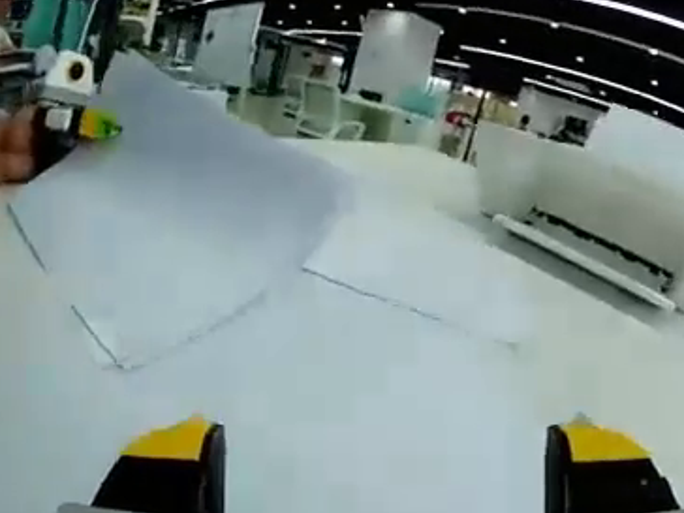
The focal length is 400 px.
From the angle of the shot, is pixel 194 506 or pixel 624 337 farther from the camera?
pixel 624 337

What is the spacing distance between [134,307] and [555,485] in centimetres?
24.2

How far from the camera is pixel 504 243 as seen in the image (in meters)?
0.49

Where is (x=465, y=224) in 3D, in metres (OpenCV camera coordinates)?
(0.170, -0.044, 0.529)

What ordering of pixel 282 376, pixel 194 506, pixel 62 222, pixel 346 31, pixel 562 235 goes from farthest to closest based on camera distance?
pixel 346 31 > pixel 562 235 > pixel 62 222 > pixel 282 376 > pixel 194 506

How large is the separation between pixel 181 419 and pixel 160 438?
7.8 cm

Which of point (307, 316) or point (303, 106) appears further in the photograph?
point (303, 106)

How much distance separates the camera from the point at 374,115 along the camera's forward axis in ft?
12.41

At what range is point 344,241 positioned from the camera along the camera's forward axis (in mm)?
394

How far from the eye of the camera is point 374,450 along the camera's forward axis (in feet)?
0.55

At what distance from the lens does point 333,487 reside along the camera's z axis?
14.6 centimetres

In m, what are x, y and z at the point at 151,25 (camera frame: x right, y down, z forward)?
(-1.718, -1.972, 2.727)

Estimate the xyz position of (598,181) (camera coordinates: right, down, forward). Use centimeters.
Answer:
(32.5, -9.7, 42.3)

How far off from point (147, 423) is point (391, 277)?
0.777 ft

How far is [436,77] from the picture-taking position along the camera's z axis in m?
5.39

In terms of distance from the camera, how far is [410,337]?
0.857 feet

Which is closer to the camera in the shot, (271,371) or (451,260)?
(271,371)

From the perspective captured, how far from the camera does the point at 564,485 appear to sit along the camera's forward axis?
0.223 ft

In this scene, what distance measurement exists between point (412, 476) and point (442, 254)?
285 millimetres

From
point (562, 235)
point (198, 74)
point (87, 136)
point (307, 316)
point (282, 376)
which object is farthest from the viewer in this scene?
point (198, 74)

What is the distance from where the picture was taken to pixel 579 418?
0.656ft

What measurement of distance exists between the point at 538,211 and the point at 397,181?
10.01 inches

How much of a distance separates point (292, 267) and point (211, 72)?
2.88m
